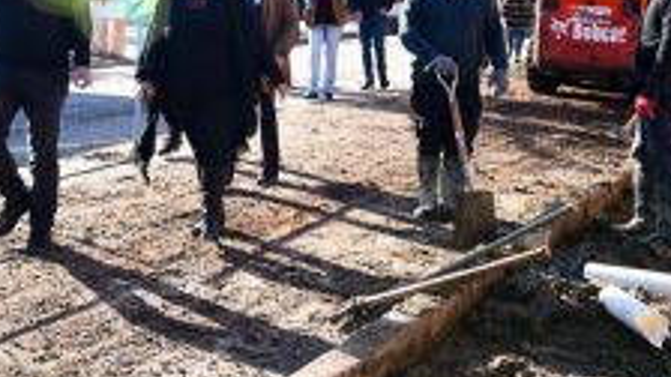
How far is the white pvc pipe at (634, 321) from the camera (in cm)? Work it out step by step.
Edge pixels: (600, 287), (669, 338)
Actual size ~ 36.2 cm
Apparent size = sqrt((669 - 600)**2 + (338 - 287)**2) = 86 px
Focal length ~ 1230 px
Depth = focal length * actual size / apparent size = 1230 * 36.2 / 86 = 517.7 cm
